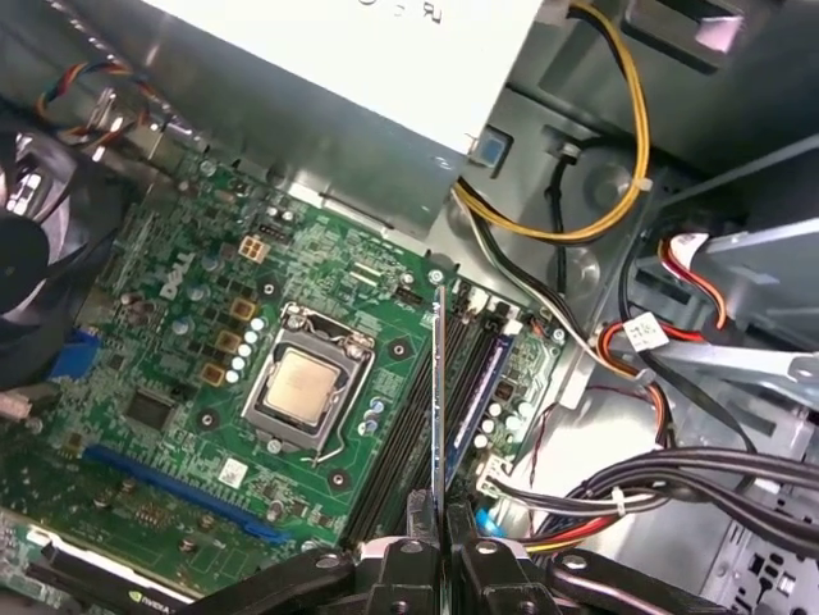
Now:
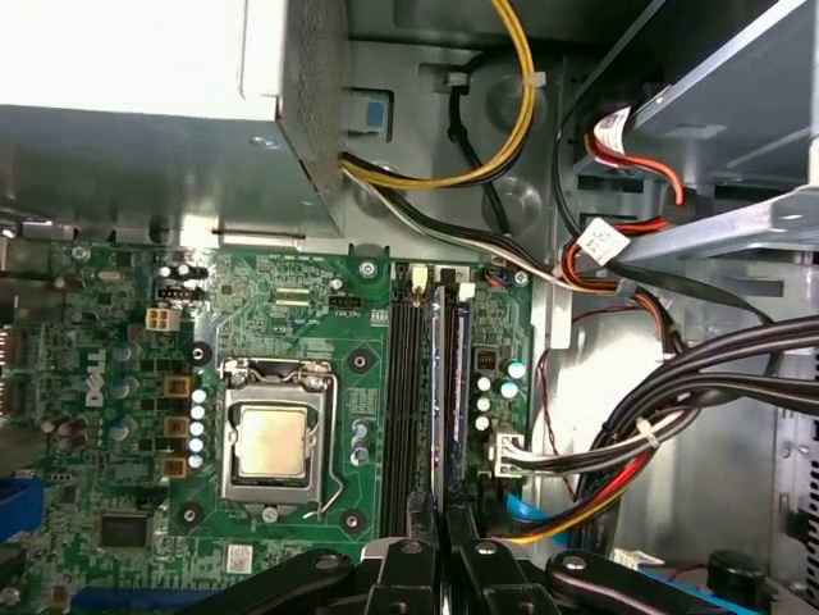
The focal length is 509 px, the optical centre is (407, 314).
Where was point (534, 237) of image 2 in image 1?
[582, 305]
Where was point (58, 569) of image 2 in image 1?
[81, 419]
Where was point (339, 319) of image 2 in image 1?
[396, 308]
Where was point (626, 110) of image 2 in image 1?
[704, 236]
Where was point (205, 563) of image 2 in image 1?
[203, 464]
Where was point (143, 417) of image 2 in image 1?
[202, 322]
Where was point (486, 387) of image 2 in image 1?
[496, 413]
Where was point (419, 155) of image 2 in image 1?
[514, 199]
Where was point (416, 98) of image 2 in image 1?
[530, 151]
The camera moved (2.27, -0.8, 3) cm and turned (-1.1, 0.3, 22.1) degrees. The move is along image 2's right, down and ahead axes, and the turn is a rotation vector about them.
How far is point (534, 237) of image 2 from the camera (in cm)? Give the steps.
Same point in image 1: (582, 305)
Lens distortion: small
Corrected for the turn = (582, 305) rotated by (1.1, -0.3, -22.1) degrees = (561, 231)
Disparity in x = 561 - 534 = 27 px
Pixels from centre = 561 - 407 = 154 px
Depth = (focal length · move right - pixels from centre · move ahead) / disparity = (509 · 2.27 - 154 · 3) / 27 = (1155.43 - 462) / 27 = 693.43 / 27 = 25.7 cm
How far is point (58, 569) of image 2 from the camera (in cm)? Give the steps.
Same point in image 1: (81, 419)
Lens distortion: small
Corrected for the turn = (81, 419) rotated by (1.1, -0.3, -22.1) degrees = (141, 524)
Disparity in x = 141 - 58 = 83 px
Pixels from centre = 141 - 407 = -266 px
Depth = (focal length · move right - pixels from centre · move ahead) / disparity = (509 · 2.27 - (-266) · 3) / 83 = (1155.43 - (-798)) / 83 = 1953.43 / 83 = 23.5 cm
